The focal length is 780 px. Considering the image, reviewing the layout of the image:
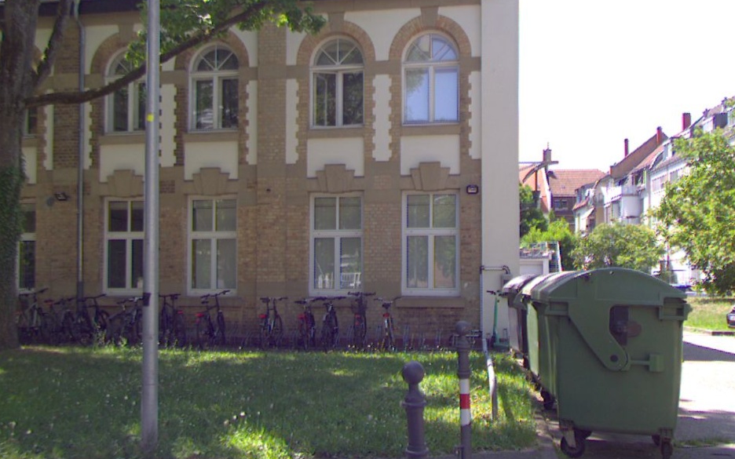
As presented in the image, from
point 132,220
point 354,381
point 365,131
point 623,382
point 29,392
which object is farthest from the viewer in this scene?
point 132,220

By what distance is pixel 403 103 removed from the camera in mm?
17454

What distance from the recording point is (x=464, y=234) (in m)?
16.8

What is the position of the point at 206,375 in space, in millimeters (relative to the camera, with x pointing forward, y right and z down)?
(9081, -1894, 1653)

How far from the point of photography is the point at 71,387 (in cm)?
845

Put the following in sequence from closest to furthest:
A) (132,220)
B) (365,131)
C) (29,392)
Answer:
(29,392) < (365,131) < (132,220)

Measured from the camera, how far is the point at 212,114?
59.0 ft

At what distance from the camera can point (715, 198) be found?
27.6 m

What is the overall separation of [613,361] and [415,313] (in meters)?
11.0

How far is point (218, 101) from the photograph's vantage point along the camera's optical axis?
2236 centimetres

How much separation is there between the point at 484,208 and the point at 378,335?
343cm

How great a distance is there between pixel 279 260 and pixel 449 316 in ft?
12.9

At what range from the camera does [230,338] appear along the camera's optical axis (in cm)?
1730

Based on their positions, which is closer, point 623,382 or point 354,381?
point 623,382

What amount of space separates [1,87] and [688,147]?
1015 inches

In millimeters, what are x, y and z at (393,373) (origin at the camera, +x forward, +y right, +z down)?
(10087, 331, 1799)

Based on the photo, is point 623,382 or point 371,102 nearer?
point 623,382

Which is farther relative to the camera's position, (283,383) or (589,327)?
(283,383)

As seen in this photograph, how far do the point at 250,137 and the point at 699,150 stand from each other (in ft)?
64.6

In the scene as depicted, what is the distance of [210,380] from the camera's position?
8744 mm

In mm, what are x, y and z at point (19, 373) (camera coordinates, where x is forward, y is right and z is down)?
(9739, -4418, 1762)

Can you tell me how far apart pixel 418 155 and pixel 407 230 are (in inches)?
62.5

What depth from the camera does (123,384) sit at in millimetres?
8678
